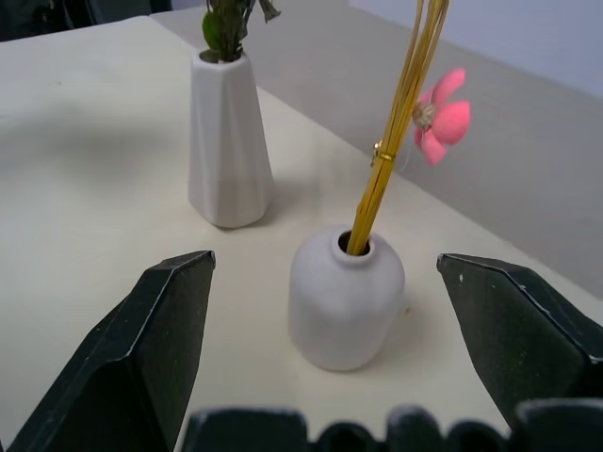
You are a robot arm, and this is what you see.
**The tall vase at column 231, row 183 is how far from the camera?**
roughly 30.3 cm

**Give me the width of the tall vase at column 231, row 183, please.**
roughly 5.9 cm

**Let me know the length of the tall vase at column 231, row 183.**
roughly 13.8 cm

